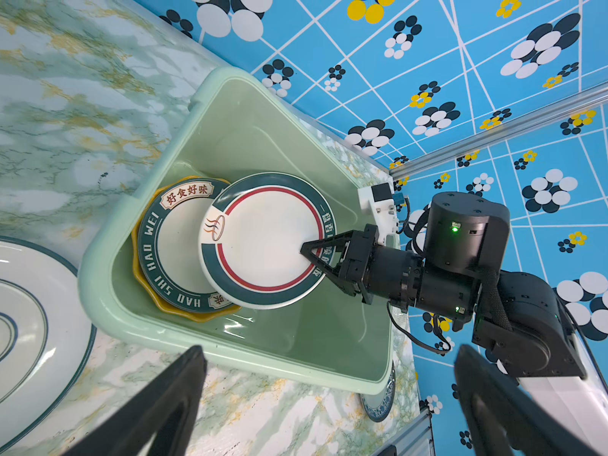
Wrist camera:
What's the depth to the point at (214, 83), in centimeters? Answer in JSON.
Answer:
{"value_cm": 24.8}
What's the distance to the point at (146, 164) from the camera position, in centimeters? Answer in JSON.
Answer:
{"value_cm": 37.8}
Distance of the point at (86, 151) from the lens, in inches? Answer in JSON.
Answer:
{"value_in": 13.2}
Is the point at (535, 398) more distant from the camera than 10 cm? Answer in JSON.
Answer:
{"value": true}
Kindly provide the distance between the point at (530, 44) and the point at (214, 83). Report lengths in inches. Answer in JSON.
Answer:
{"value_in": 25.9}
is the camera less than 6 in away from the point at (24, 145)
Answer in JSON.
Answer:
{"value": false}
